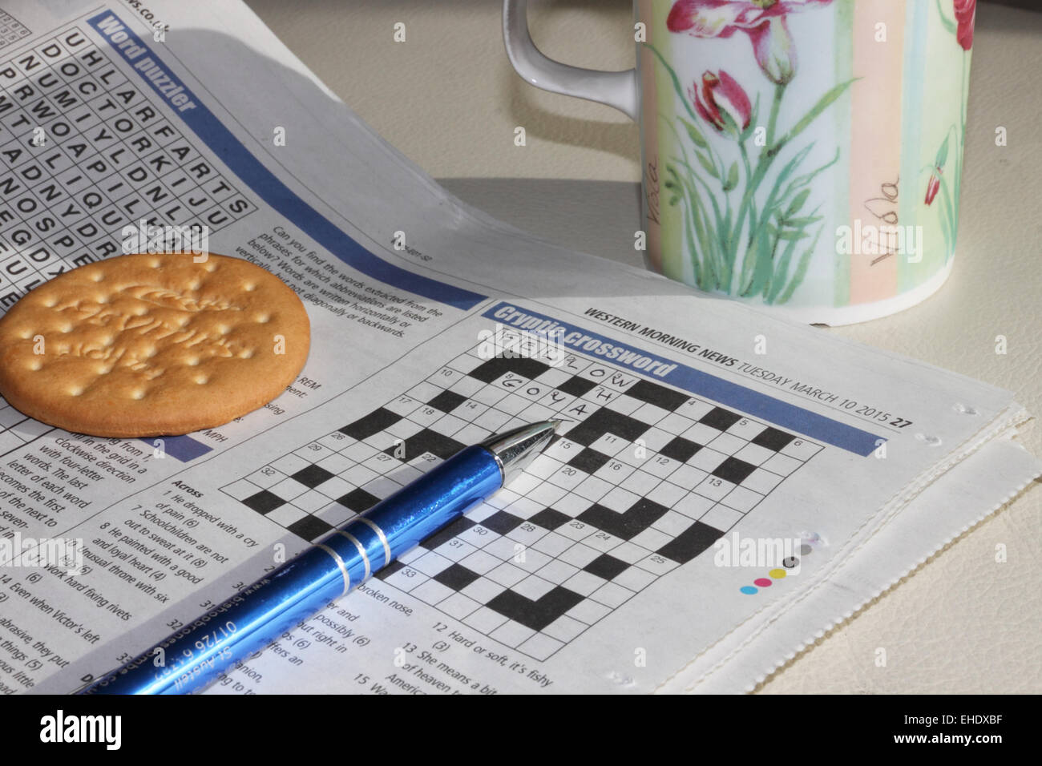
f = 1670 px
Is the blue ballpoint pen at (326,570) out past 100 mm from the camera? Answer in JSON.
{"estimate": true}
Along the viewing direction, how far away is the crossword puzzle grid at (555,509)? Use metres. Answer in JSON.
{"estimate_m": 0.368}
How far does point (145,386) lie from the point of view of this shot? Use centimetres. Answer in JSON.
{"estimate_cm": 40.3}
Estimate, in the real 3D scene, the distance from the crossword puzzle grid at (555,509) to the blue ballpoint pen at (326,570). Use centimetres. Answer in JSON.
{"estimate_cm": 5.5}
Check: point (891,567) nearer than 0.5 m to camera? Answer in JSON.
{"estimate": true}
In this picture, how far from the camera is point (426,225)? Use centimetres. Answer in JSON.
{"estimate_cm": 48.2}
